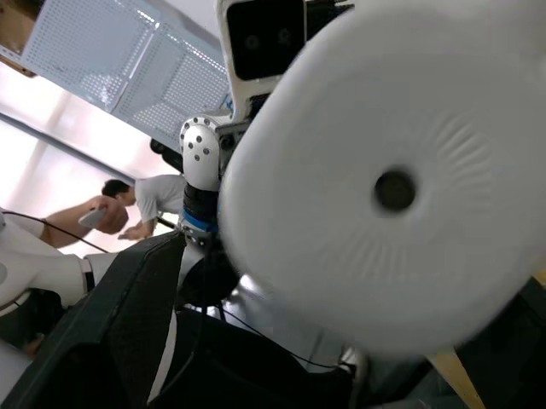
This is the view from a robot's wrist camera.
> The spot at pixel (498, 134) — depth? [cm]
approximately 6.3 centimetres
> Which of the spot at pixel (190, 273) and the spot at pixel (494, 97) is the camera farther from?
the spot at pixel (190, 273)
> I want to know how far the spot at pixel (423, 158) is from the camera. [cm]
approximately 6.4 centimetres
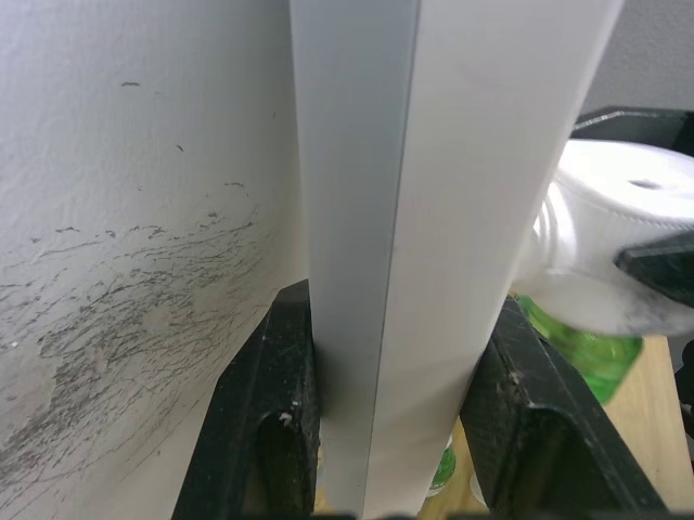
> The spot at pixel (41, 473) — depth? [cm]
approximately 11.7 centimetres
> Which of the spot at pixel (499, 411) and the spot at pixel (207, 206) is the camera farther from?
the spot at pixel (207, 206)
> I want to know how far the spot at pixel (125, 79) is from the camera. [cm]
approximately 9.0 centimetres
